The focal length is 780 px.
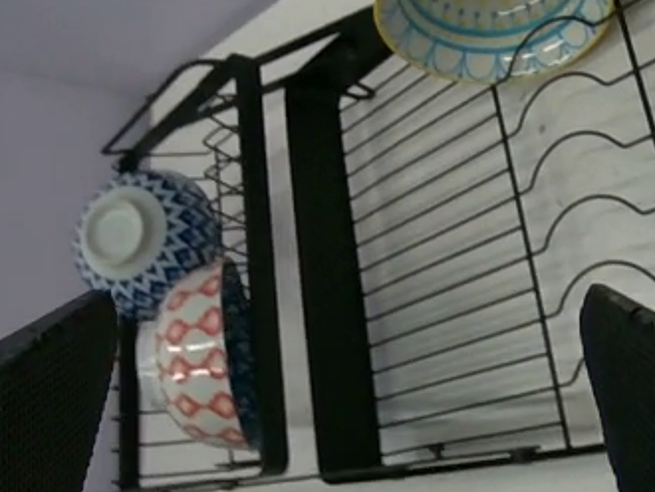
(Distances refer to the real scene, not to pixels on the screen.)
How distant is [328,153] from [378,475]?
0.738ft

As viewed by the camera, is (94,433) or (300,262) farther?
(300,262)

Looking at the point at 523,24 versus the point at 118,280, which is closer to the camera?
the point at 523,24

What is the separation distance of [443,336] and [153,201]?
9.08 inches

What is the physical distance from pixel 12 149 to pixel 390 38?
60.4 centimetres

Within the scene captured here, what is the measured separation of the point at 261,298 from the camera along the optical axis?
44.8 centimetres

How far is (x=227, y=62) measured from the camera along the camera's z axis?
50.1cm

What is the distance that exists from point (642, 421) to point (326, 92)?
46.8cm

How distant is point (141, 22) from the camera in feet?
2.537

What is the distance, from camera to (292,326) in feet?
1.878

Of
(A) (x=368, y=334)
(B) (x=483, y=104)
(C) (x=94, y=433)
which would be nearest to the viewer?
(C) (x=94, y=433)

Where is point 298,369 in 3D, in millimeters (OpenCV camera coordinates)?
(-21, 90, 579)

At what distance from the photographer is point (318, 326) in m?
0.507

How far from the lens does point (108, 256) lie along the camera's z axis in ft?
1.822

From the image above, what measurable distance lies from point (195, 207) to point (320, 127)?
4.35 inches

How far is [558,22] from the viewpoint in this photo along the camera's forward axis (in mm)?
417

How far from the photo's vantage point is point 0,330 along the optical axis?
85.1 cm

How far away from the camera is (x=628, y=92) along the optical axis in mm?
383

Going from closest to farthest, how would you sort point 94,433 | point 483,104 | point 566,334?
point 94,433 < point 566,334 < point 483,104

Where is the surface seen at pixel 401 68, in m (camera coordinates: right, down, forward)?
(0.052, -0.124, 0.535)

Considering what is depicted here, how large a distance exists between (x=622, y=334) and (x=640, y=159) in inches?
10.81

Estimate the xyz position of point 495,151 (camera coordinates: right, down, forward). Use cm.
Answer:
(10.0, -5.6, 46.0)

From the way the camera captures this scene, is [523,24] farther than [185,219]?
No
